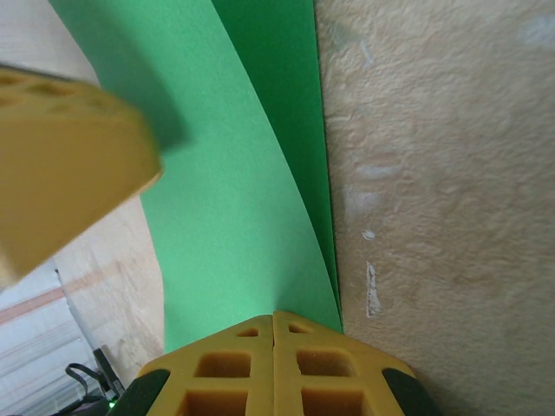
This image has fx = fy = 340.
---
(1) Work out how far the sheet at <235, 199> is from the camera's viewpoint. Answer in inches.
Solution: About 3.4 inches
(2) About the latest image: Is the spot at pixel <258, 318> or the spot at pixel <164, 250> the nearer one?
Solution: The spot at pixel <258, 318>
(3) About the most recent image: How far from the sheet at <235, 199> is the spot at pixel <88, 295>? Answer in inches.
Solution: About 14.9 inches
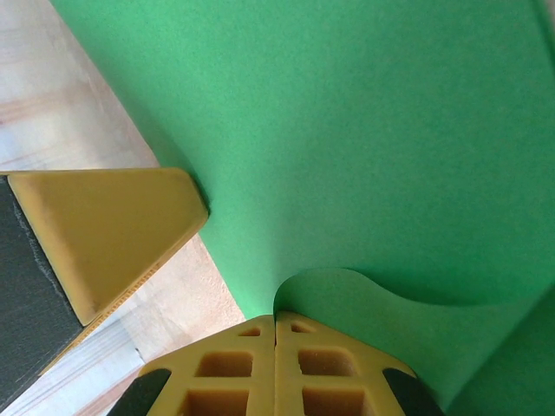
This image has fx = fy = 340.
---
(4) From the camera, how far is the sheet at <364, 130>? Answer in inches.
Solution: About 1.9 inches
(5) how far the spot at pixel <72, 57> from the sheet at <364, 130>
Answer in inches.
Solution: About 4.9 inches
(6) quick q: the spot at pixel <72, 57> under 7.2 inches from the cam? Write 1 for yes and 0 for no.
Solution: 1
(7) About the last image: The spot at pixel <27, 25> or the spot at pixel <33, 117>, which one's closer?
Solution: The spot at pixel <27, 25>
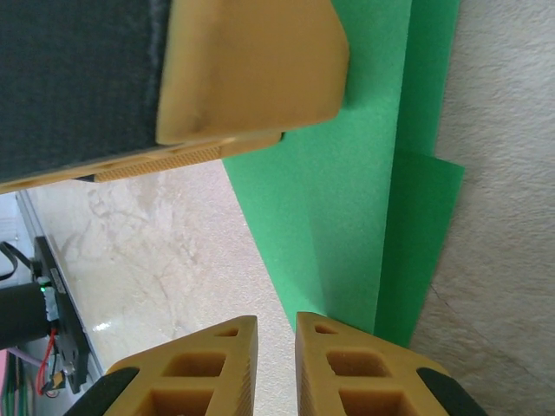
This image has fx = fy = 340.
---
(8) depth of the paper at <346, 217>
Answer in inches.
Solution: About 3.6 inches
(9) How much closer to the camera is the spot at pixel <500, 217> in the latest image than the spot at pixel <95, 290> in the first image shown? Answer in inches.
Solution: 10.1 inches
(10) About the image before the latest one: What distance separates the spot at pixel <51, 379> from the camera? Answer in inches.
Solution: About 22.5 inches
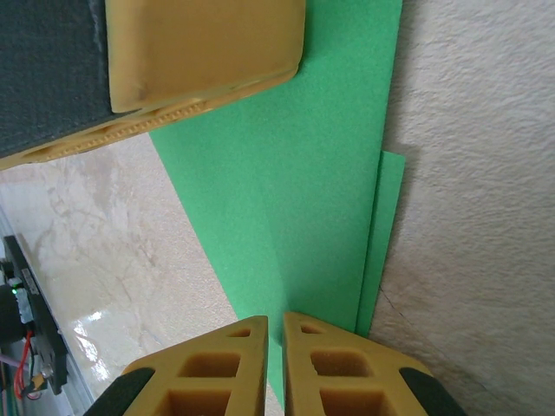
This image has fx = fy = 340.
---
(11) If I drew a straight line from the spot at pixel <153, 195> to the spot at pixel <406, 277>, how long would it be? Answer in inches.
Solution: About 4.2 inches
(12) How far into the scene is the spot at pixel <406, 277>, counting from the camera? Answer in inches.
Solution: About 2.7 inches
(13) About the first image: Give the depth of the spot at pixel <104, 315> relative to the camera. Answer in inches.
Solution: About 13.6 inches
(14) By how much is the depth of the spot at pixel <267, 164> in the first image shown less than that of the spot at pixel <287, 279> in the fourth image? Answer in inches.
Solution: 0.8 inches
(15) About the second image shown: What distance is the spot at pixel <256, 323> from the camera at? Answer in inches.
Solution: About 3.3 inches
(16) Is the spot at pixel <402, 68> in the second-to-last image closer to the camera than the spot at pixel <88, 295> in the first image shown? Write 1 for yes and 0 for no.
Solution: 1
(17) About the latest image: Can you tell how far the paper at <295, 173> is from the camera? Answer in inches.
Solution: About 3.2 inches
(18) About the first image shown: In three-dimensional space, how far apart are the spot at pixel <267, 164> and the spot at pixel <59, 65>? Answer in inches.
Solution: About 6.0 inches
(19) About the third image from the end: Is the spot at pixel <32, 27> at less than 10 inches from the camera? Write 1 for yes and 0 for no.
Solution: 1
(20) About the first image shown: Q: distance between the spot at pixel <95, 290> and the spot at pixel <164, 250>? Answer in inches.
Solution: About 9.2 inches
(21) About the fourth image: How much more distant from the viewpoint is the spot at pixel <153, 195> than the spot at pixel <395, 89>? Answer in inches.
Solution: About 3.0 inches
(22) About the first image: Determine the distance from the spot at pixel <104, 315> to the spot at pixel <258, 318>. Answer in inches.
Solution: About 12.6 inches
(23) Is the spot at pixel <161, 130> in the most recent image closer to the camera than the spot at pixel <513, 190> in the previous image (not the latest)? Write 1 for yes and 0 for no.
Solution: 0
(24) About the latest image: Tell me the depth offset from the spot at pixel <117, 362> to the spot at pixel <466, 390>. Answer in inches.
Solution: About -5.8 inches
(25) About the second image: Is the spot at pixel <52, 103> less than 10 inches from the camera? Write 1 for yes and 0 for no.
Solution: 1
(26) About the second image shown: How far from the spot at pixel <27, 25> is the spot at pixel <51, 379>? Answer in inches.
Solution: About 24.5 inches
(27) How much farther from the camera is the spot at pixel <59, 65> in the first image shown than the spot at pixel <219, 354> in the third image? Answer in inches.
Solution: 3.7 inches
